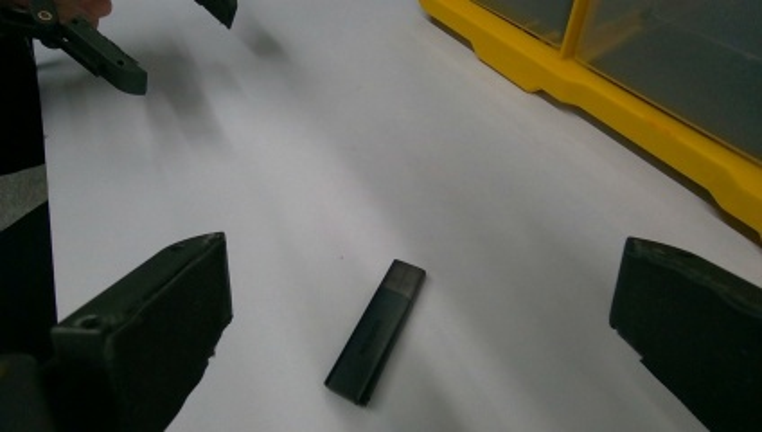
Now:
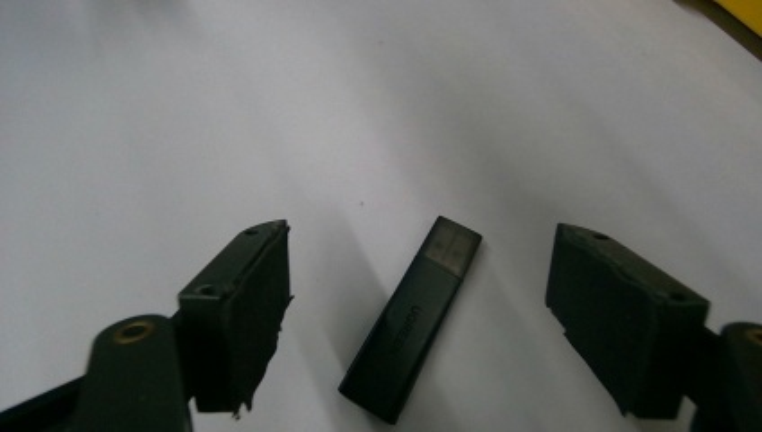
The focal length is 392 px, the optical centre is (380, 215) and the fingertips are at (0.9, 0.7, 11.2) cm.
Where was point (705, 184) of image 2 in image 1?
[587, 227]
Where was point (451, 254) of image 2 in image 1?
[404, 284]
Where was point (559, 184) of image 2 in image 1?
[483, 235]
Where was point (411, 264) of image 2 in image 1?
[375, 294]
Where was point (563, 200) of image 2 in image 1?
[486, 246]
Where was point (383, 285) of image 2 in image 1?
[357, 311]
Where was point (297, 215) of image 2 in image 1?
[294, 269]
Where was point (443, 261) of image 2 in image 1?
[397, 289]
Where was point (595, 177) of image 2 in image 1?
[508, 228]
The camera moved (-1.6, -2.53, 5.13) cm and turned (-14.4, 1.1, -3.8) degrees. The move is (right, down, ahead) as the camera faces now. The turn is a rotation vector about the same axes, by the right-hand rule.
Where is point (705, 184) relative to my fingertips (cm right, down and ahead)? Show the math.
In image 1: (587, 227)
Lens distortion: small
Corrected for the turn = (587, 227) rotated by (14.4, -1.1, 3.8) degrees = (583, 141)
Disparity in x = 583 - 705 = -122 px
Pixels from centre = 583 - 380 = 203 px
Depth = (focal length × move right - pixels from centre × move ahead) / disparity = (392 × (-1.6) - 203 × 5.13) / (-122) = (-627.2 - 1041.39) / (-122) = -1668.59 / (-122) = 13.7 cm
Right of the camera = (x - centre x) × depth / focal length = (705 - 380) × 13.7 / 392 = 11.4 cm
Down from the camera = (y - centre y) × depth / focal length = (184 - 215) × 13.7 / 392 = -1.1 cm
From the fingertips = (right, down, depth) - fingertips = (11.4, -1.1, 13.7) - (0.9, 0.7, 11.2) = (10.5, -1.8, 2.5) cm
If I closed now, would that point be between the fingertips? no
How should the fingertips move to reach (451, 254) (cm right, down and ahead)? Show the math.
In image 1: (404, 284)
Lens distortion: small
Corrected for the turn = (404, 284) rotated by (14.4, -1.1, 3.8) degrees = (395, 186)
Disparity in y = 186 - 254 = -68 px
Pixels from centre = 186 - 215 = -29 px
Depth = (focal length × move down - pixels from centre × move ahead) / disparity = (392 × (-2.53) - (-29) × 5.13) / (-68) = (-991.76 - (-148.77)) / (-68) = -842.99 / (-68) = 12.4 cm
Right of the camera = (x - centre x) × depth / focal length = (451 - 380) × 12.4 / 392 = 2.2 cm
Down from the camera = (y - centre y) × depth / focal length = (254 - 215) × 12.4 / 392 = 1.2 cm
From the fingertips = (right, down, depth) - fingertips = (2.2, 1.2, 12.4) - (0.9, 0.7, 11.2) = (1.3, 0.5, 1.2) cm
If I closed now, would that point be between the fingertips? maybe
